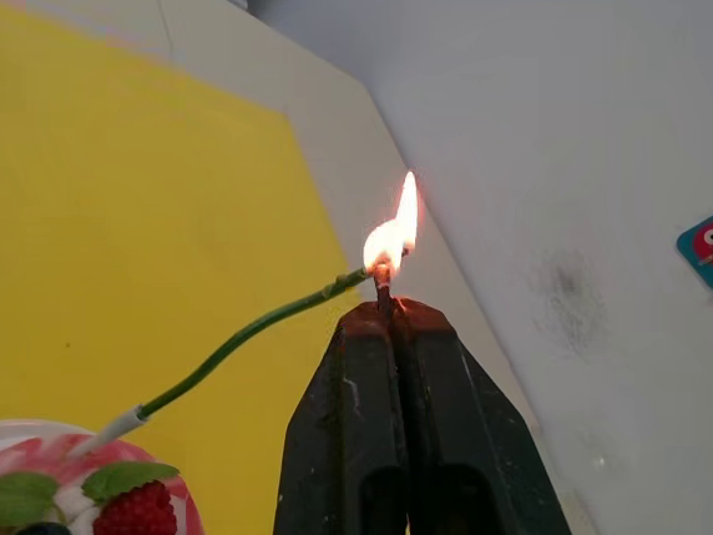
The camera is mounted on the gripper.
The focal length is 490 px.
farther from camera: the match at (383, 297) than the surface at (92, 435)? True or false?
false

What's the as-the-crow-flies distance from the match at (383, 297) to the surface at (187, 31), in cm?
47.0 cm

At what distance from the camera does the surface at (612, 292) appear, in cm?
57.3 cm

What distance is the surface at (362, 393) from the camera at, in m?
0.067 m

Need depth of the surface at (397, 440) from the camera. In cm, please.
6.2 cm

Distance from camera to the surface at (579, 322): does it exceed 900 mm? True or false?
false

